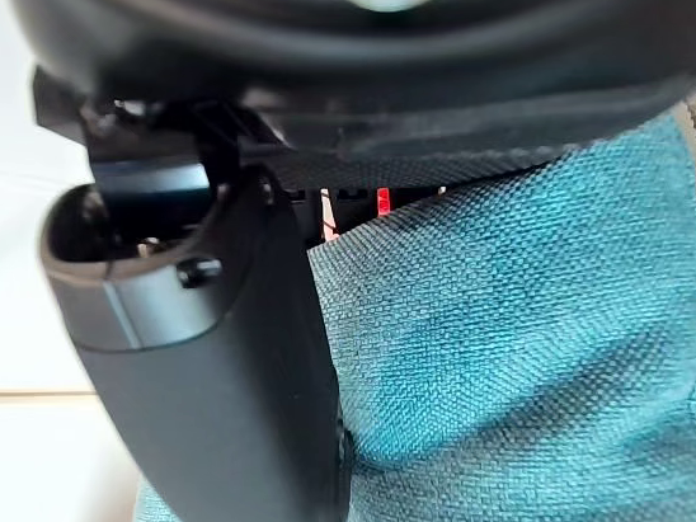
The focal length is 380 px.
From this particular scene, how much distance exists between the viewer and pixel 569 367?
8.5 centimetres

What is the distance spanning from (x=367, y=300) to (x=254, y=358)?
0.042 metres

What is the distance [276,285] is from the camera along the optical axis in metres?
0.064

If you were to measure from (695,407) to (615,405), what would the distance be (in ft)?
0.090

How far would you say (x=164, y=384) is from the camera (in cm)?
5.8

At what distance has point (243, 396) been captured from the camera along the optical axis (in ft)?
0.201

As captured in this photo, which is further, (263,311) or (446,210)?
(446,210)

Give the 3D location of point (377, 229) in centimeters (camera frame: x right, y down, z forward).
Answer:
(0.8, -0.8, 9.7)

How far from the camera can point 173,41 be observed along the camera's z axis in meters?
0.047

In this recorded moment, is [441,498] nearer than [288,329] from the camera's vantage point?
No

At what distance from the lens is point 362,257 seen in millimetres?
98

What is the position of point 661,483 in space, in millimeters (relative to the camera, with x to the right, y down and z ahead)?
(74, 52, 83)

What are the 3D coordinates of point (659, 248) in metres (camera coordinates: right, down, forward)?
(0.073, -0.003, 0.086)

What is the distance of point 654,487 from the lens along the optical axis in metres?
0.083

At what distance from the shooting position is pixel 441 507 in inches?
3.56

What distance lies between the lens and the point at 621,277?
84 mm

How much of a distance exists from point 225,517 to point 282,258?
0.166 feet

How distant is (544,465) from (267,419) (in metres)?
0.066

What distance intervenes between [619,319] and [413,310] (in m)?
0.047

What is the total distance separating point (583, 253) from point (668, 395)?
0.130ft

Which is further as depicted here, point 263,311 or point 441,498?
point 441,498
